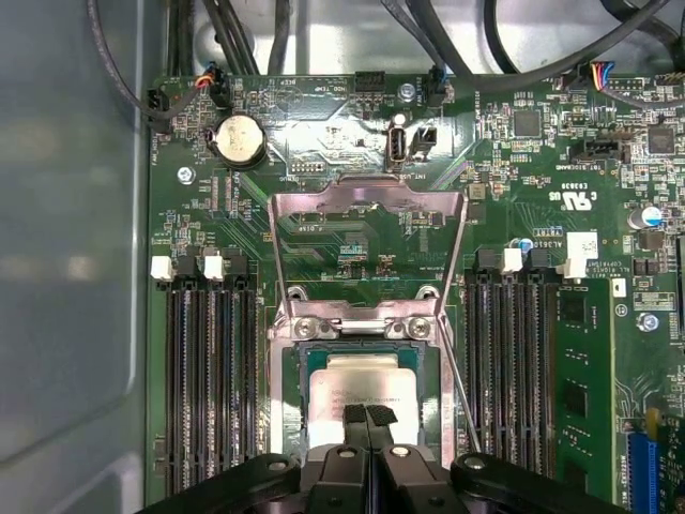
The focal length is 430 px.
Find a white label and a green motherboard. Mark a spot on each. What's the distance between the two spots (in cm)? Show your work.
White label: pixel (581, 243), depth: about 17.9 cm
Green motherboard: pixel (569, 326), depth: about 16.1 cm
Gap in the image plane: about 3.6 cm
Depth gap = 17.9 - 16.1 = 1.8 cm
Distance = sqrt(gap in the image plane^2 + depth gap^2) = sqrt(3.6^2 + 1.8^2) = 4.0 cm
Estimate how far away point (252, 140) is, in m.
0.18
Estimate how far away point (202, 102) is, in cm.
18.3
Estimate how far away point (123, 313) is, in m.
0.17
